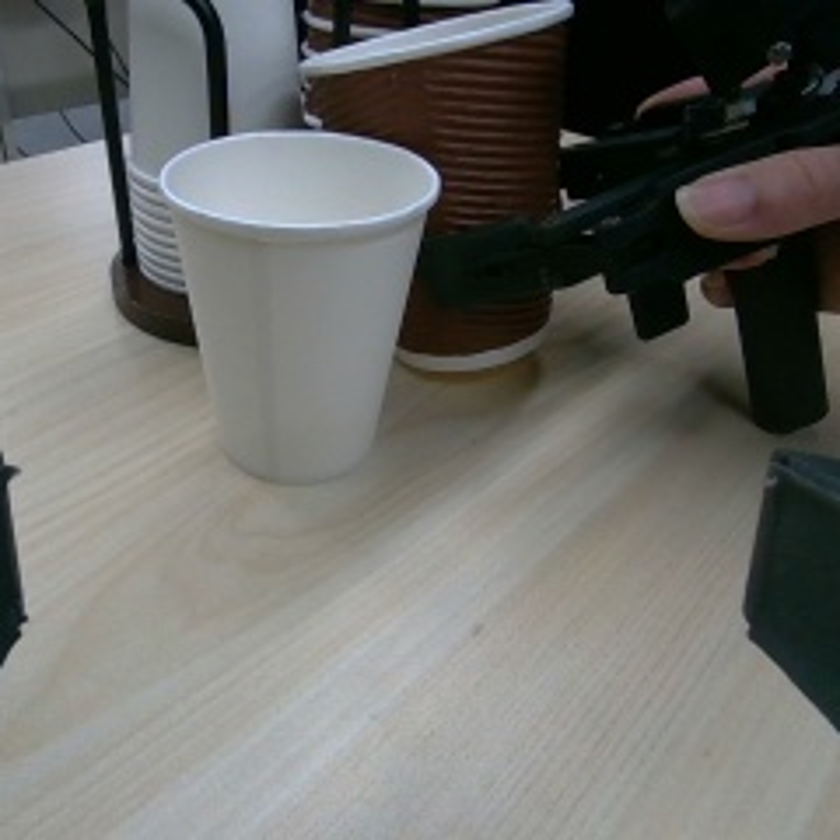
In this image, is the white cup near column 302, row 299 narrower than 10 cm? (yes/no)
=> Yes.
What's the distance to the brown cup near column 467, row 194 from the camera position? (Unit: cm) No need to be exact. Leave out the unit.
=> 25
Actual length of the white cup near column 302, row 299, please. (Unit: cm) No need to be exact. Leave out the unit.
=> 11
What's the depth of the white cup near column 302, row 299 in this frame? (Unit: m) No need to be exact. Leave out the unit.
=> 0.20
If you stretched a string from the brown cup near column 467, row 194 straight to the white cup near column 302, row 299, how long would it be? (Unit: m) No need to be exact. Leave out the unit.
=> 0.08
